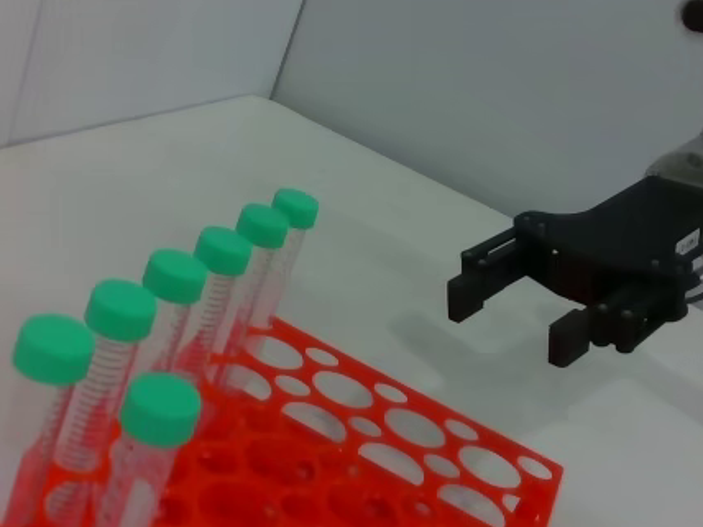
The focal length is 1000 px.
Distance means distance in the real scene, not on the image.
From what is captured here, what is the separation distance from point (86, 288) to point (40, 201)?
3.84 inches

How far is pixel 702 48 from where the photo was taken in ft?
2.799

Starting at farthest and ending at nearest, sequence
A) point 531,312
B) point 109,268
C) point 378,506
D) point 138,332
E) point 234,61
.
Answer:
point 234,61 → point 531,312 → point 109,268 → point 378,506 → point 138,332

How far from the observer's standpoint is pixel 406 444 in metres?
0.428

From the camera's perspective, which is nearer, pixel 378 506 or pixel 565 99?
pixel 378 506

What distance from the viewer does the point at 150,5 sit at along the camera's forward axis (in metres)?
0.732

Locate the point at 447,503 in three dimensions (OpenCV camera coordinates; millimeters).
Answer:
(40, 100, 414)

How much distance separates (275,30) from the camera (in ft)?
3.084

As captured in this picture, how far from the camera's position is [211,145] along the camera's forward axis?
80.4cm

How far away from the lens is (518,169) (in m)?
0.936

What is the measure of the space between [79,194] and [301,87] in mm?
395

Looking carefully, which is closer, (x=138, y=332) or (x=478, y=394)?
(x=138, y=332)

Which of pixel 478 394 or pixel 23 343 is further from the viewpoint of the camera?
pixel 478 394

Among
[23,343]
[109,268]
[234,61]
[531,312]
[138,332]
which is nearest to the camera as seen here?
[23,343]

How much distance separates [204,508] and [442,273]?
1.405ft

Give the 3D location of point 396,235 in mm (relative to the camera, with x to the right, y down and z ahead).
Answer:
(36, -22, 786)

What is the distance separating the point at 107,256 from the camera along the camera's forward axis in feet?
1.893

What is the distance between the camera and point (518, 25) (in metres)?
0.900

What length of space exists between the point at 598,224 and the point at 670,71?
438mm

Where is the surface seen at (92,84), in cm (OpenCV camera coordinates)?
(-18.4, -12.7, 71.5)

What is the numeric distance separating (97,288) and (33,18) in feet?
1.205

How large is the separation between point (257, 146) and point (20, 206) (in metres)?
0.286

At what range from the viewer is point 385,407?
0.442 meters
